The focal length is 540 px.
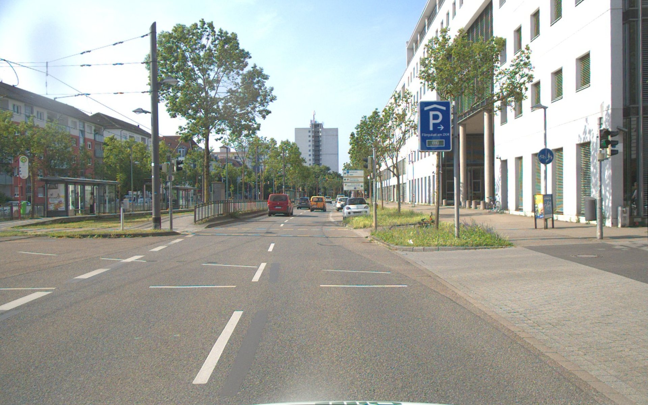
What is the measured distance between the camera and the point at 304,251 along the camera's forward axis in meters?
16.1

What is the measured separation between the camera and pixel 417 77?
20.7m

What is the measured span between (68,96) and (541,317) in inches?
857

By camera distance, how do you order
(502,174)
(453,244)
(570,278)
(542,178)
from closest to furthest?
(570,278) < (453,244) < (542,178) < (502,174)

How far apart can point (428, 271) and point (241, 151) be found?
37.9 metres

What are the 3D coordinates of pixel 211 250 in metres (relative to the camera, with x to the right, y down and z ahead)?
(-3.53, 1.47, 16.30)

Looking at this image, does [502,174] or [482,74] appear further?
[502,174]

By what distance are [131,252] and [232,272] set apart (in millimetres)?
5572

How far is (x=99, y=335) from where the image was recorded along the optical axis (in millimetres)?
6150

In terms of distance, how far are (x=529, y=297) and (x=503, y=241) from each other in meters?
7.71

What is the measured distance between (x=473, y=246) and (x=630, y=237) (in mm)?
4892

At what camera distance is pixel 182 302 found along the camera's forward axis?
26.2ft

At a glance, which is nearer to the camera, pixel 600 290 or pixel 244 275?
pixel 600 290

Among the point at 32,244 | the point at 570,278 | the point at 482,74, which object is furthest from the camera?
the point at 482,74

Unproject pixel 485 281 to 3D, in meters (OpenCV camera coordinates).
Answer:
(2.94, 1.47, 10.28)

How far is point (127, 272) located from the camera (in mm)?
11354

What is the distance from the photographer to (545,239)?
55.0 feet

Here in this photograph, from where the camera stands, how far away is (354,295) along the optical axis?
8.72 meters

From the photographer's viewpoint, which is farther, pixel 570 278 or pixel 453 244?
pixel 453 244

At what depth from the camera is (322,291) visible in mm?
9129

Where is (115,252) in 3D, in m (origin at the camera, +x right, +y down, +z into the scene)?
(-6.11, 1.46, 15.54)

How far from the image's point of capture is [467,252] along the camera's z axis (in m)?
15.1

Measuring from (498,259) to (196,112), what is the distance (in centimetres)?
2849
